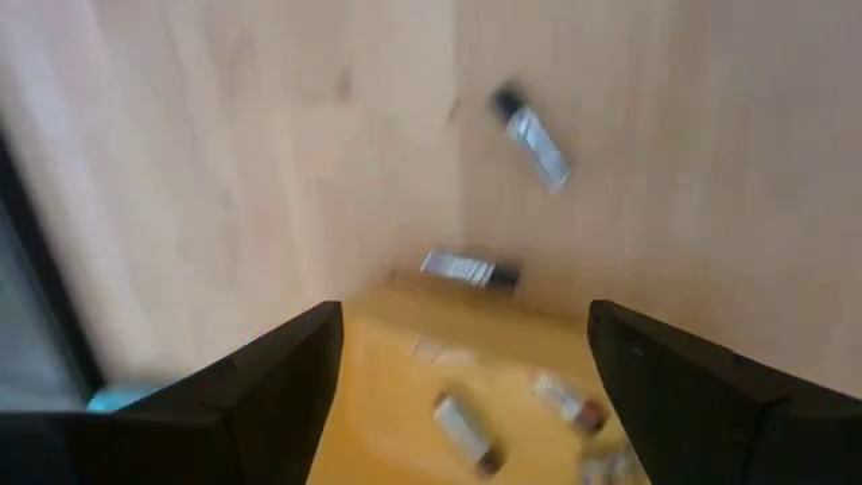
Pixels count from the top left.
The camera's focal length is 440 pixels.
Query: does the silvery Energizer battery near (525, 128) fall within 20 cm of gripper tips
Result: Yes
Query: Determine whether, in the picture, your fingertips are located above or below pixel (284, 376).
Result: Above
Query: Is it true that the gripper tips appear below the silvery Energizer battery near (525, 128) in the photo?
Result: Yes
